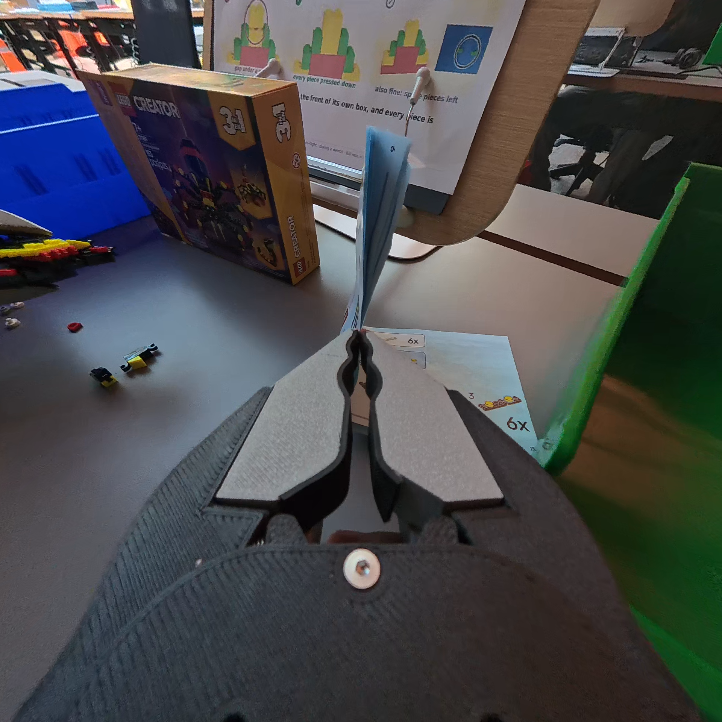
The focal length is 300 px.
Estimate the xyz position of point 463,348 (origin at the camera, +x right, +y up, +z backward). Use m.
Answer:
(0.081, 0.010, -0.238)

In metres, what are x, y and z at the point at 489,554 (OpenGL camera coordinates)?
(0.022, -0.033, -0.052)

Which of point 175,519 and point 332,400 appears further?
point 332,400

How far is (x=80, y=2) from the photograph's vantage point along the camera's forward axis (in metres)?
3.058

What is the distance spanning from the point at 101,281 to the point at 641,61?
1.944 meters

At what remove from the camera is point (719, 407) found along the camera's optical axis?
0.669 ft

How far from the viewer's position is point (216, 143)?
220 mm

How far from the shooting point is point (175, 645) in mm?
42

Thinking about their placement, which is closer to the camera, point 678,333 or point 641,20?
point 678,333

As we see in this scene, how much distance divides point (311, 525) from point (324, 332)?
191 millimetres

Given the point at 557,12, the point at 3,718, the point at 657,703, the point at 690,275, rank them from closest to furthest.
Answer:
the point at 657,703 < the point at 3,718 < the point at 557,12 < the point at 690,275

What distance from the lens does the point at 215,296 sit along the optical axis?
283mm

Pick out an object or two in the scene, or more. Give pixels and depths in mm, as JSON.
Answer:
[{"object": "standing set box", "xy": [219, 172], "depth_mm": 237}, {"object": "blue instruction booklet", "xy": [381, 219], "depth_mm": 122}, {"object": "grey worktop", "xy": [195, 390], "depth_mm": 215}, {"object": "printed sheet", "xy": [371, 58], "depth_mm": 228}, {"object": "green bin", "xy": [664, 351], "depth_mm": 235}]

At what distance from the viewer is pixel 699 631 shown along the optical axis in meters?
0.133

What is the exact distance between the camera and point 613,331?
0.354 ft

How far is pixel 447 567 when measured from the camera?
5.0cm

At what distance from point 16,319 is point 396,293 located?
0.327 m

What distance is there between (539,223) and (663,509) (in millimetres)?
324
